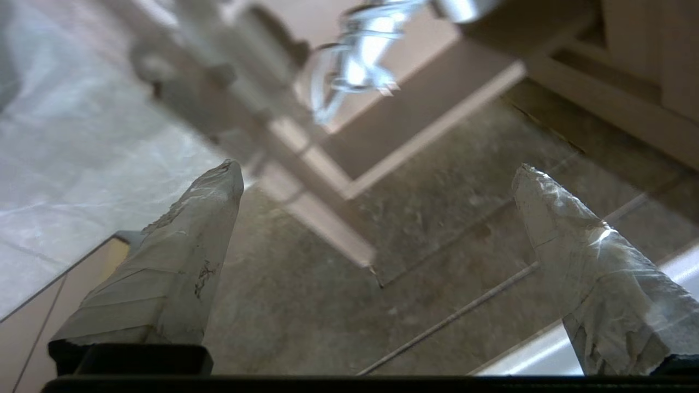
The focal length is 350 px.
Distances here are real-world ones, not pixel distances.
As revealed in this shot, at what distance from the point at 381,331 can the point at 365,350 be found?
0.099ft

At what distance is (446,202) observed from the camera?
494 mm

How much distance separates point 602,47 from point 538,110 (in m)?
0.13

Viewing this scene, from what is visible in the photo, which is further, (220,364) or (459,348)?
(220,364)

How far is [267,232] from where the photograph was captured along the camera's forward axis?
27.81 inches

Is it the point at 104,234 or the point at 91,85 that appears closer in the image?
the point at 91,85

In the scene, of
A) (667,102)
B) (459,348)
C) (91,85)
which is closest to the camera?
(667,102)

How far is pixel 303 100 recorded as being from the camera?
48.8 cm

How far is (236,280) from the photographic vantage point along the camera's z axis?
67.7 cm

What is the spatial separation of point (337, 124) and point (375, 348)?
0.31 m

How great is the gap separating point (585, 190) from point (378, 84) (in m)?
0.29

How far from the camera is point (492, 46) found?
429 millimetres

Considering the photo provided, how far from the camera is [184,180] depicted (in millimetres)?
804

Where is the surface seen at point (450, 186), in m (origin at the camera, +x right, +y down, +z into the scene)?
(0.143, -0.015, 0.507)

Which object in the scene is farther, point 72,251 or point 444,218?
point 72,251

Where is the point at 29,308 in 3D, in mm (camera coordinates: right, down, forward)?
(-776, 270, 844)

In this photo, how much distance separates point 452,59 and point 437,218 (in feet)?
0.69

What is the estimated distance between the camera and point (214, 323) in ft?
2.10

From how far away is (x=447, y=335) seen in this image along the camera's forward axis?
0.39 m

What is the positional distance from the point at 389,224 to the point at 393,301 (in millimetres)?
123

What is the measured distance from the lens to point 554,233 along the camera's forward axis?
94 mm

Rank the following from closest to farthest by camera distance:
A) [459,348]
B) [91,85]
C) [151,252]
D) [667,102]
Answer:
[151,252] < [667,102] < [459,348] < [91,85]

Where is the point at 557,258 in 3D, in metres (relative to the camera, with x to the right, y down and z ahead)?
(0.055, 0.017, 0.093)
